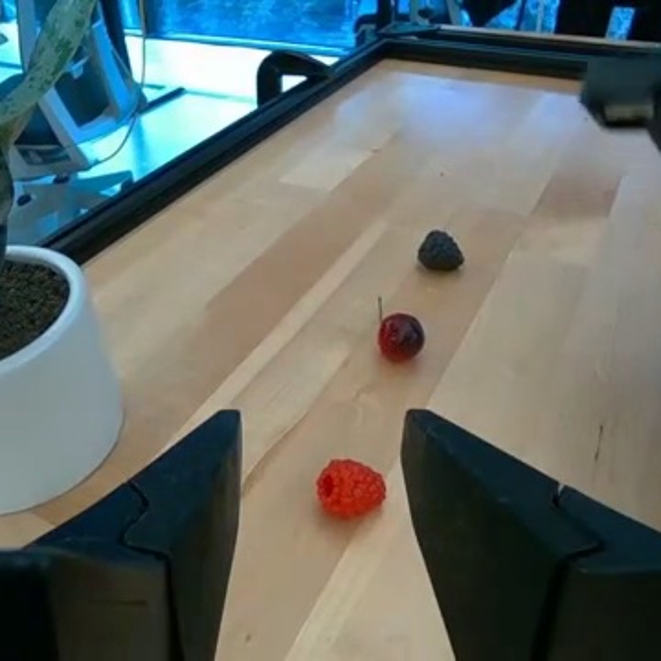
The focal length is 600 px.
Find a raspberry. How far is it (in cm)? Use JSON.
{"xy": [351, 489], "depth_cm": 22.9}
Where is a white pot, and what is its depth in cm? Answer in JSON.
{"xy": [0, 432], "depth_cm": 21.7}
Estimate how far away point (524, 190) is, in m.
0.436
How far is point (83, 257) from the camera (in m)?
0.383
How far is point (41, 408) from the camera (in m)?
0.221
